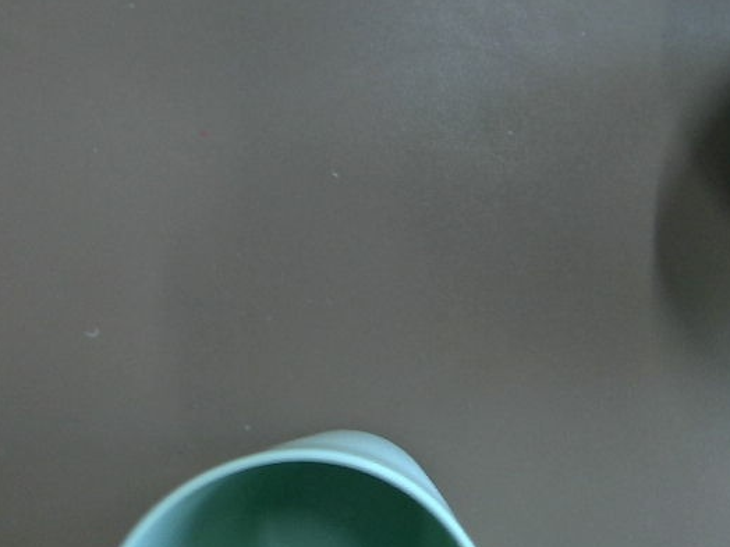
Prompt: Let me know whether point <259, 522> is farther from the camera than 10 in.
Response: no

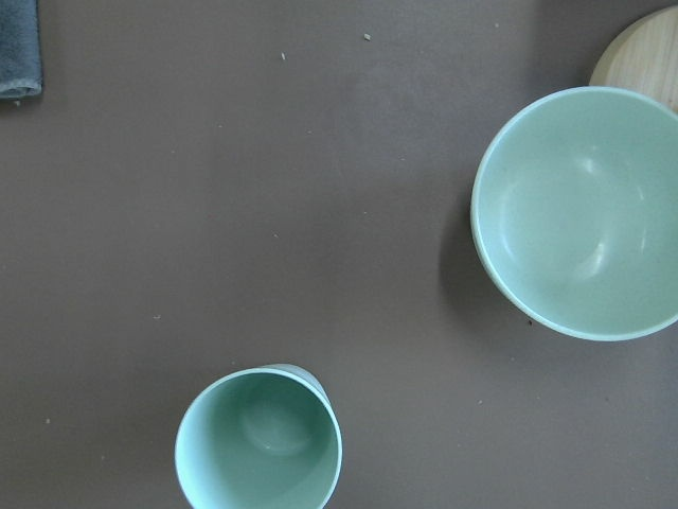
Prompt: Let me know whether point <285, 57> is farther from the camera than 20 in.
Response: no

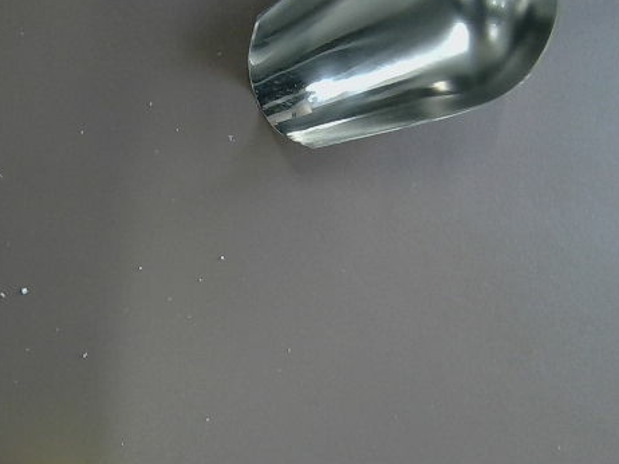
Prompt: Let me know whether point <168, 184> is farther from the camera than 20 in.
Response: no

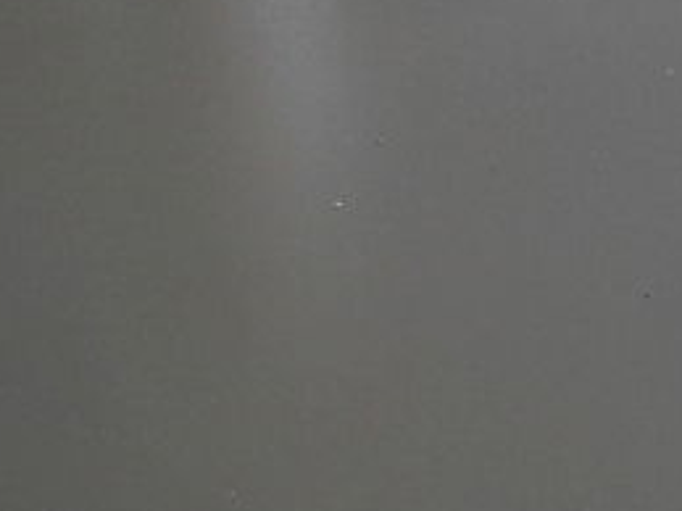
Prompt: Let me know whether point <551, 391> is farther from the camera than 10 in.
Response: yes

